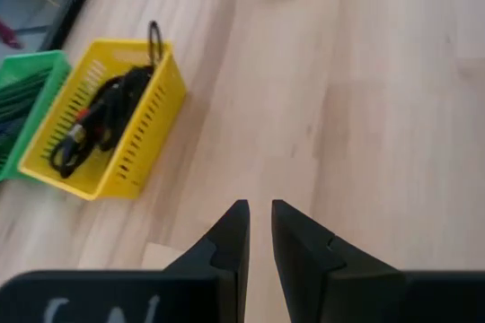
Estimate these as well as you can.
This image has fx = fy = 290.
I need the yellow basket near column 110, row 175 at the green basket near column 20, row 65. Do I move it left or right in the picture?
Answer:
left
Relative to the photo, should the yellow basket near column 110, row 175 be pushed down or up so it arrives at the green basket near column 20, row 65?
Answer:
up
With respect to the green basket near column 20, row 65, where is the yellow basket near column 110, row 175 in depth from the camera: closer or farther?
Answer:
closer
